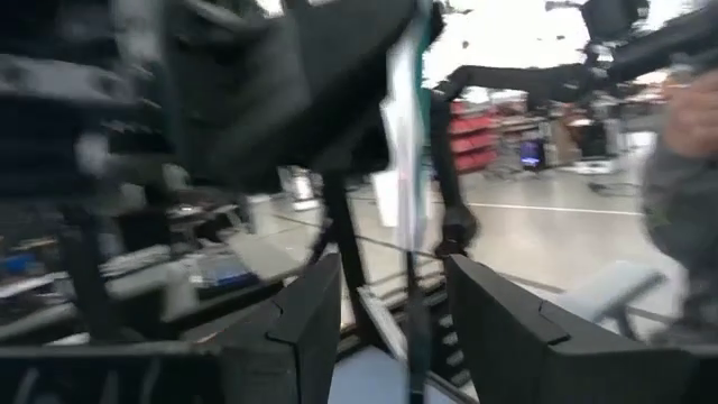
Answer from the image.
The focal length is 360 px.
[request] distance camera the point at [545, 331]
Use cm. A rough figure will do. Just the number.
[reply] 6
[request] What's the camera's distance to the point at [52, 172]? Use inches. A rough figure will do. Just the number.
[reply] 4
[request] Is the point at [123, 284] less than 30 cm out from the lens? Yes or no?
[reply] No.
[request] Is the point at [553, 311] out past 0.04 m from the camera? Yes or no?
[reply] Yes.
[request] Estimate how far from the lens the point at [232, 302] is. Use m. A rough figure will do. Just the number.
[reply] 0.90
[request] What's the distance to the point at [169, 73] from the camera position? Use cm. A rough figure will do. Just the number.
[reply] 10
